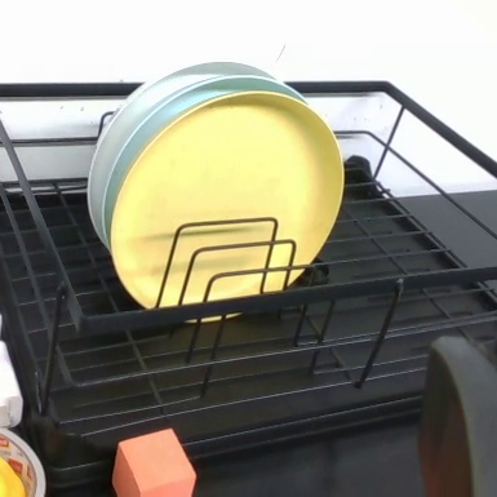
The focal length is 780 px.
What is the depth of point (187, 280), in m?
0.611
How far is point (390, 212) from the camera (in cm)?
87.1
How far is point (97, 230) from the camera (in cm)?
60.5
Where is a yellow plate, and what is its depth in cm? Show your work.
Location: (226, 189)
Edges: (111, 234), (339, 154)
Span in pixels = √((339 - 111)² + (234 - 154)²) = 242 px
Physical span ≈ 19.8 cm
Depth = focal length · physical span / span in pixels = 780 · 19.8 / 242 = 63.8 cm
